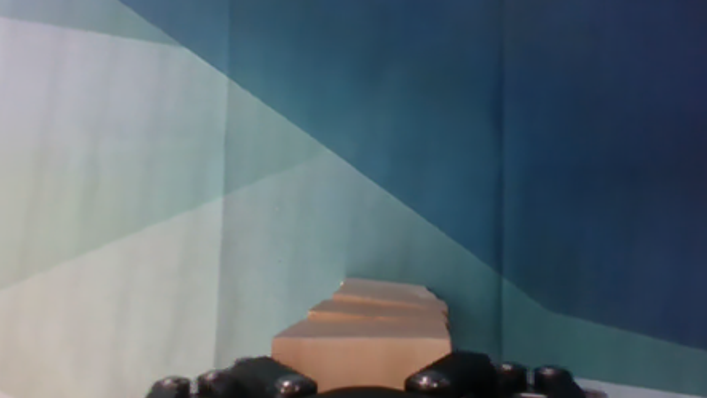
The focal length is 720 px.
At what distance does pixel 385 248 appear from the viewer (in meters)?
0.527

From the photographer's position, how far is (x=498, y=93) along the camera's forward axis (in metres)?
0.529

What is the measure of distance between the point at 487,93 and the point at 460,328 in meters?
0.173

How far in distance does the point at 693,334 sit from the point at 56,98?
496mm

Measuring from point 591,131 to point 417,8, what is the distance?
0.158 meters

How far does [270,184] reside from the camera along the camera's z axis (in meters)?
0.534

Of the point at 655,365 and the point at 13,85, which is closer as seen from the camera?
the point at 655,365

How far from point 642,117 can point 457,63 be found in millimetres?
141

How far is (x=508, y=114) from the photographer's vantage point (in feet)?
1.733

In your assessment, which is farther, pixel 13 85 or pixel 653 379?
pixel 13 85

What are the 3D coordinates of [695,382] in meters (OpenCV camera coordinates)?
(0.241, 0.129, 0.512)

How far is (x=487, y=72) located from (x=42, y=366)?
0.388 meters

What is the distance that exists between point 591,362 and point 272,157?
0.273 meters

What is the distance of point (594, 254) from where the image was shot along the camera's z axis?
0.520 meters

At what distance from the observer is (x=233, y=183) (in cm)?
53.5

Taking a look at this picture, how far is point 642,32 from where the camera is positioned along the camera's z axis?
1.729ft

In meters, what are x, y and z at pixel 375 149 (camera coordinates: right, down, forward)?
(0.017, -0.037, 0.532)

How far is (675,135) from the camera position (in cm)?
52.2

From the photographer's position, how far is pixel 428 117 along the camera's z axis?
531mm

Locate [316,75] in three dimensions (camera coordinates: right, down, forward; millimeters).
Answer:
(-28, -92, 537)
